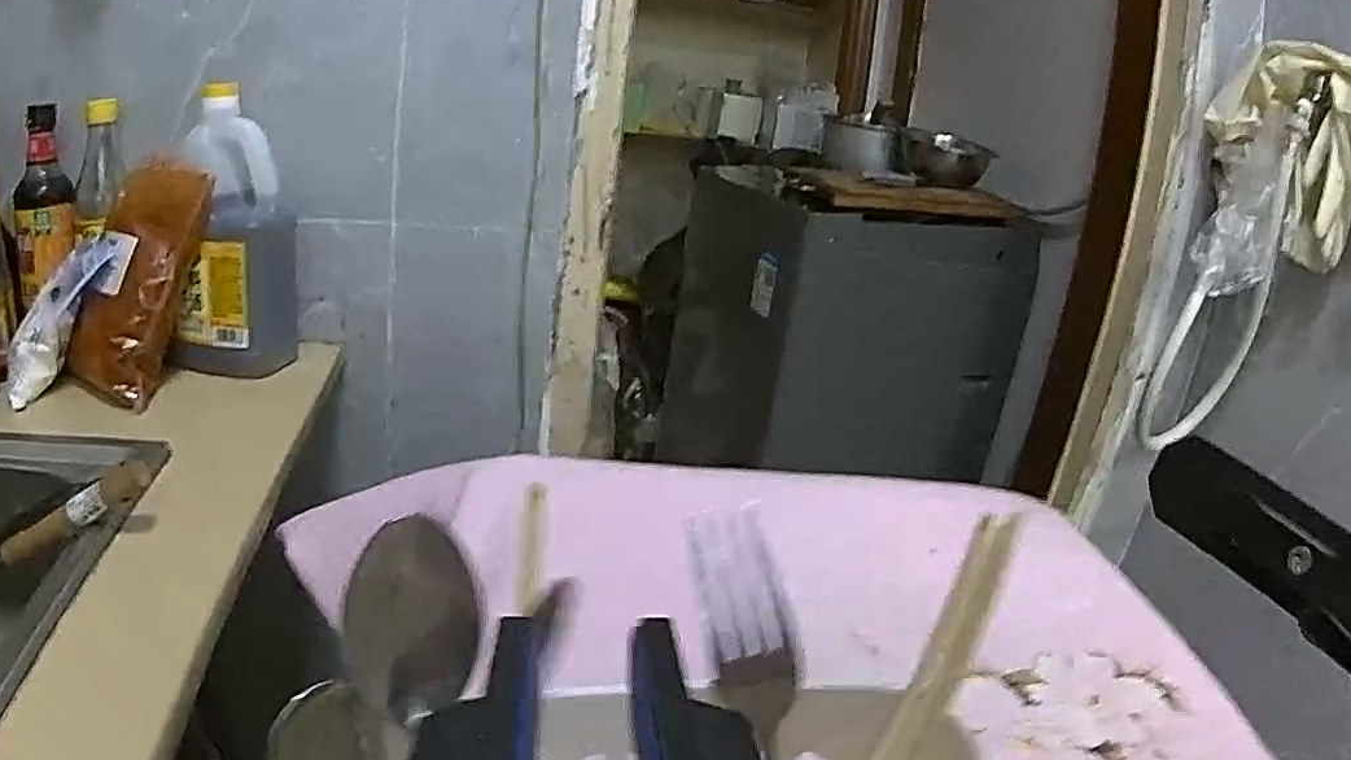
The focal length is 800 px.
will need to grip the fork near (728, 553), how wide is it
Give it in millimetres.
about 24 millimetres
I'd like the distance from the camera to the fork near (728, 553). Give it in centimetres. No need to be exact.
about 23 centimetres
